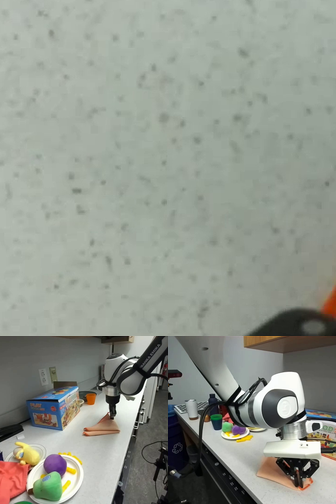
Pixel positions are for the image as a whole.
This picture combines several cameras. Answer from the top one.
(1) So how far away from us is point (170, 71) in this picture? Roughly is fine.
Solution: 19cm.
(2) How far back from the lens is point (67, 198)? Roughly is fine.
Solution: 21cm.
(3) Point (330, 27) vs point (59, 253): is the first one nearer the camera?
Solution: Yes.
(4) Does point (253, 269) fall at a range of less than 10cm from the camera?
Solution: No.
(5) Depth reading at point (273, 77)? Roughly is fine.
Solution: 18cm.
(6) how far point (170, 71) from point (67, 198)
Roughly is fine.
Solution: 5cm.
(7) Find the distance between point (253, 269) and point (59, 253). Roughly is fine.
Solution: 6cm.
(8) How far off is point (297, 291) from whoever took this picture? Roughly is fine.
Solution: 19cm.
